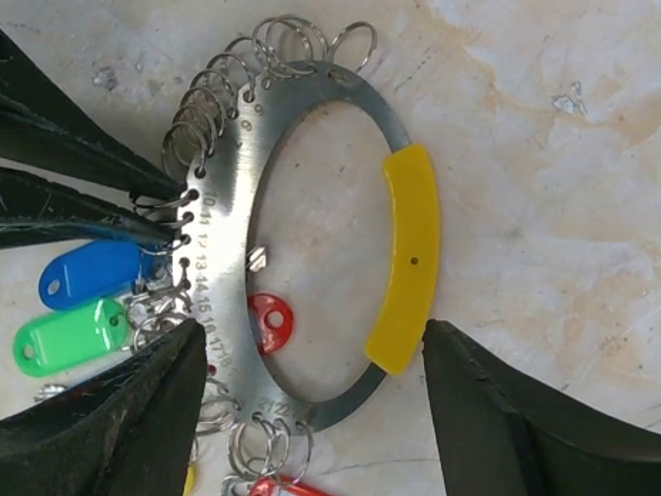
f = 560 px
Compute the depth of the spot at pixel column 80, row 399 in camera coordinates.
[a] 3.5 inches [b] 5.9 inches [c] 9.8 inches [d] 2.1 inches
[a]
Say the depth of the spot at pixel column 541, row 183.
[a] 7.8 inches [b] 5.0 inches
[a]
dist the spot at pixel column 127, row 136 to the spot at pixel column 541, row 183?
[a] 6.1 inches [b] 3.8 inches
[a]
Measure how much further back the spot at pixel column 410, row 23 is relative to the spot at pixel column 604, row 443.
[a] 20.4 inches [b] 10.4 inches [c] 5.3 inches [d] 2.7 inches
[c]
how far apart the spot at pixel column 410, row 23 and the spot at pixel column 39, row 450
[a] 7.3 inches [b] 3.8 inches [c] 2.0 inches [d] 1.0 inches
[a]
